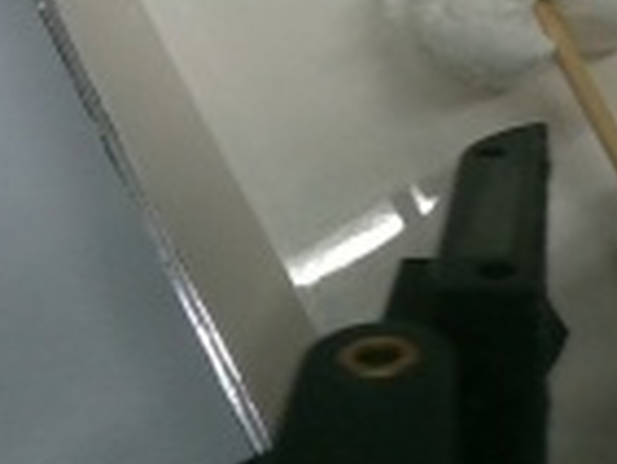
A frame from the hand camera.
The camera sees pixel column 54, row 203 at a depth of 13.3 centimeters.
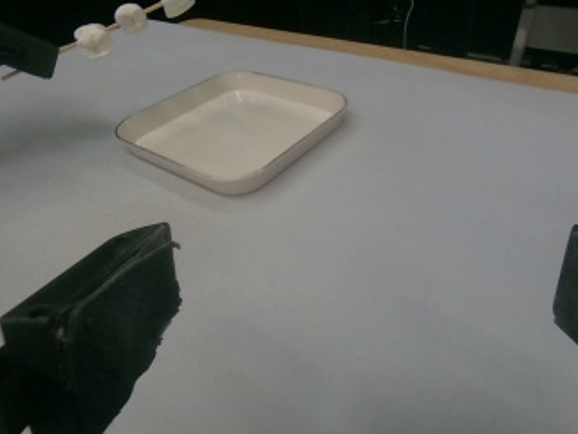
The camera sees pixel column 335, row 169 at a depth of 28.4 centimeters.
